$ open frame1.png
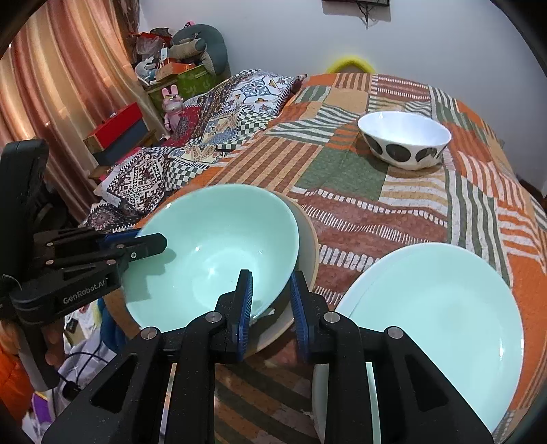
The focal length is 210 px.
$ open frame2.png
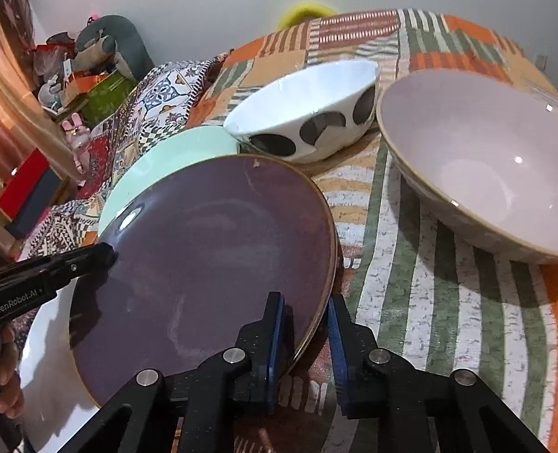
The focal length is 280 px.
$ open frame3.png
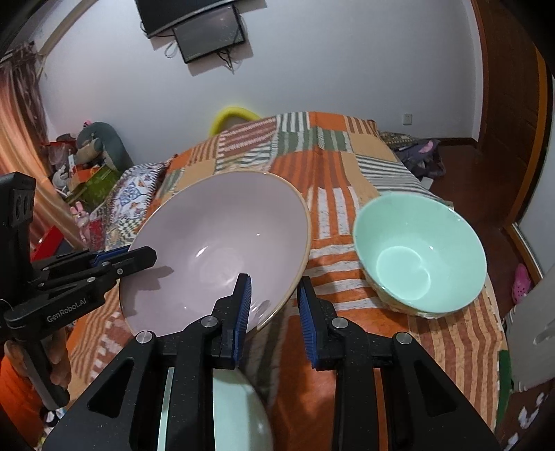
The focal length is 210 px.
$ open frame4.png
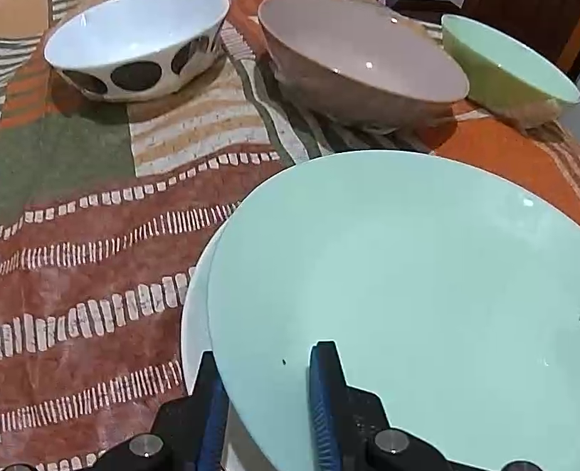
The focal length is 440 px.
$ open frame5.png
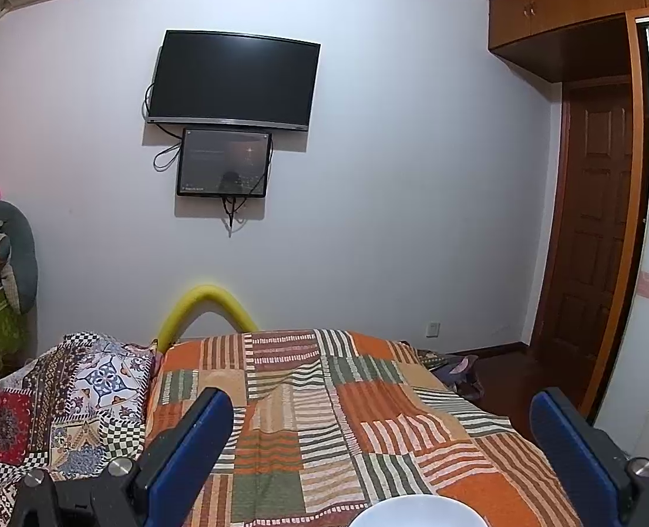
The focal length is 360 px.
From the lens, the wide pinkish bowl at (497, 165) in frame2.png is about 6 inches away.
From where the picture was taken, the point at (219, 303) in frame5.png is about 64 inches away.
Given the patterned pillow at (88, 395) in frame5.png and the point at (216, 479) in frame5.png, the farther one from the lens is the patterned pillow at (88, 395) in frame5.png.
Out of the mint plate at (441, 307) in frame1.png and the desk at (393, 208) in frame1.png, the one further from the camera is the desk.
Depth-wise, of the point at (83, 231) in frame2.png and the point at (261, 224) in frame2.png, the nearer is the point at (261, 224) in frame2.png.
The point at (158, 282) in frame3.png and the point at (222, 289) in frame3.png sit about 2 inches from each other.
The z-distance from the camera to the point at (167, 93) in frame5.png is 53 inches.
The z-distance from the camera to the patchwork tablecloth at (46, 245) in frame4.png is 8 inches.
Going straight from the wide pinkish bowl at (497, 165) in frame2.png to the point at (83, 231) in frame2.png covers 27 inches.
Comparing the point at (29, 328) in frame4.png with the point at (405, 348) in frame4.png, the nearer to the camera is the point at (405, 348) in frame4.png.
